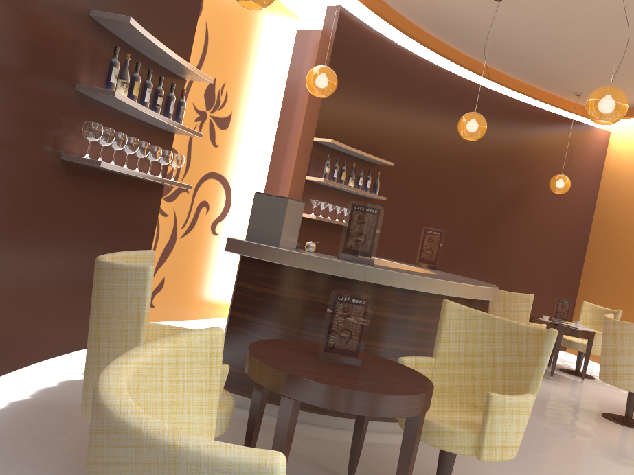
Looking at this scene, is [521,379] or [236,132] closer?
[521,379]

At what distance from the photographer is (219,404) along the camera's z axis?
2.58m

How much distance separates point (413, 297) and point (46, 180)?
2.39 meters

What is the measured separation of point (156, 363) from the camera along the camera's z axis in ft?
3.77

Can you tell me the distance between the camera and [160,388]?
117 centimetres

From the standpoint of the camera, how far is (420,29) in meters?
7.61

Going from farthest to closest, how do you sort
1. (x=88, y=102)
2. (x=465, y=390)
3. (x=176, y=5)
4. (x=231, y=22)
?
(x=231, y=22), (x=176, y=5), (x=88, y=102), (x=465, y=390)

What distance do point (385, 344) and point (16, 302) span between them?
2.25 m

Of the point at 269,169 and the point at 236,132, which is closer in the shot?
the point at 236,132

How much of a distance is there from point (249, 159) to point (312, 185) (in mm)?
829

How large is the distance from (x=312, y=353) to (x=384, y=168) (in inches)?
207

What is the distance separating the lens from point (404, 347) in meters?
4.10

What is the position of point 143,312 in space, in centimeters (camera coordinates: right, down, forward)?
(-64, 28, 225)

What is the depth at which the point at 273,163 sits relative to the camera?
8.02 metres

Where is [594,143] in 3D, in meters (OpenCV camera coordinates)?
(4.52, -1.54, 9.81)

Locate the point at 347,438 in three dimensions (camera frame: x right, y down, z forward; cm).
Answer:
(20, 128, 389)

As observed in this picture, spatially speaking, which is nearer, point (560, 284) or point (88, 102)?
point (88, 102)

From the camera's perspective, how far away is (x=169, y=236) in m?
6.25

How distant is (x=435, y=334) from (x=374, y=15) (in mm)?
4425

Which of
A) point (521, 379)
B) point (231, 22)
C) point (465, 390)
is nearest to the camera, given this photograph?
point (521, 379)

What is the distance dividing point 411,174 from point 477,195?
133 cm

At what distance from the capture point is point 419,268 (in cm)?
577

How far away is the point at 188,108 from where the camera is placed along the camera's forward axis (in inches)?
242
